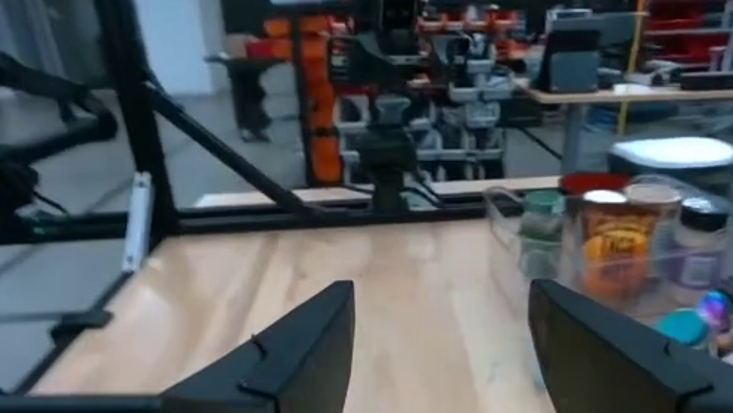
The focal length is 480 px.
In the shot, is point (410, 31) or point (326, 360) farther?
point (410, 31)

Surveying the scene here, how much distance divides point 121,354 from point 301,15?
96.84 inches

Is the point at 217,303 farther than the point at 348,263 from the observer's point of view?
No

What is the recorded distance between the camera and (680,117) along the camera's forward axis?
3.67m

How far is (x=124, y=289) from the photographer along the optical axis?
0.63m

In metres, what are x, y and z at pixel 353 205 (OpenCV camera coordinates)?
(-0.021, -0.001, 0.815)

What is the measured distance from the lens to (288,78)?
2.92m

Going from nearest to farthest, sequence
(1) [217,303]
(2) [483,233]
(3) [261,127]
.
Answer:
(1) [217,303] < (2) [483,233] < (3) [261,127]

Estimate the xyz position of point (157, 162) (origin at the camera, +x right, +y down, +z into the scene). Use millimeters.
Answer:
(-313, -65, 733)

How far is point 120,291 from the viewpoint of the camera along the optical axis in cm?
62.8

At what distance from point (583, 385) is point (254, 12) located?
450.4 cm

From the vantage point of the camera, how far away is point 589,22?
2239 millimetres

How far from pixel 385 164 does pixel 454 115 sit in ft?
5.67

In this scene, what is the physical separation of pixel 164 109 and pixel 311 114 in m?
2.18

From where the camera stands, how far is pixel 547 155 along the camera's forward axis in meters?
3.28

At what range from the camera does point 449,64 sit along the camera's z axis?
58.2cm

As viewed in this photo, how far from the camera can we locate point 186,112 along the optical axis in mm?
722

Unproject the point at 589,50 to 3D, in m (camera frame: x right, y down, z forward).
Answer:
(1.100, -0.767, 2.286)

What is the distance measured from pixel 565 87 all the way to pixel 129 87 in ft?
7.15

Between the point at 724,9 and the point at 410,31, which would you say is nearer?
the point at 410,31

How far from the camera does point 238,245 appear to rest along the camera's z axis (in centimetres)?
73.7

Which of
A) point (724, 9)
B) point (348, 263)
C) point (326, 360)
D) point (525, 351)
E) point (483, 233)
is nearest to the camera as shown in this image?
point (326, 360)

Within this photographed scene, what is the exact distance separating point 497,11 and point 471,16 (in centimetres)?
14.9
